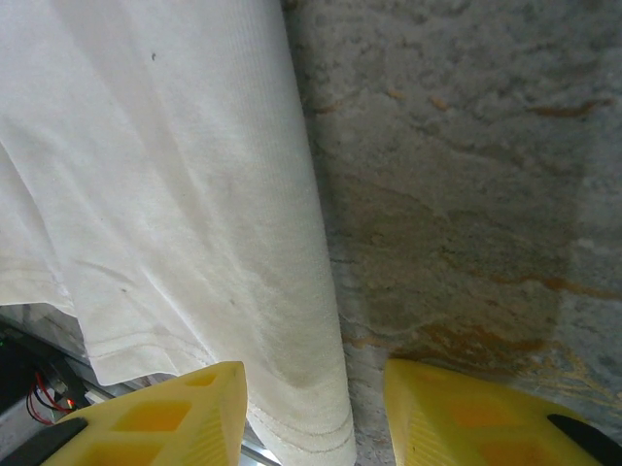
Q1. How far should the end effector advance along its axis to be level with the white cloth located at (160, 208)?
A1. The white cloth located at (160, 208) is 25 millimetres ahead.

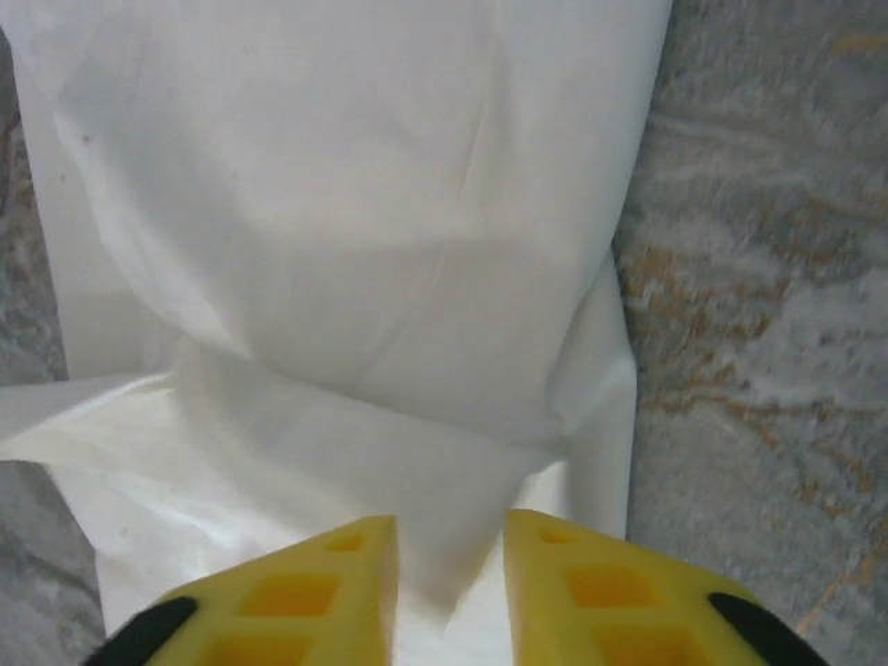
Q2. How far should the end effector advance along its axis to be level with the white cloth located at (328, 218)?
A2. The white cloth located at (328, 218) is 114 millimetres ahead.

